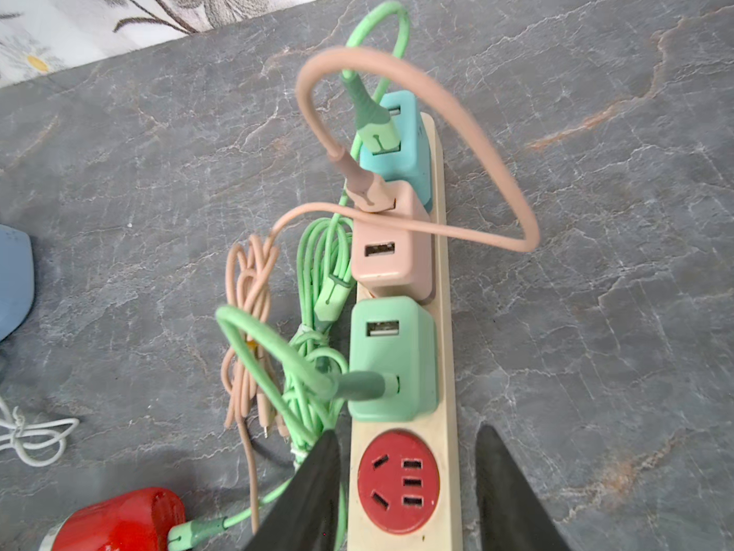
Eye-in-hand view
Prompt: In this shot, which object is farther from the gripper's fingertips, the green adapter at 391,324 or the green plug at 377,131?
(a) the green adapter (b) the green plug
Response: b

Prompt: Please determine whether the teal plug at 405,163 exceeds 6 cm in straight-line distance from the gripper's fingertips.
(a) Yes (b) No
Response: a

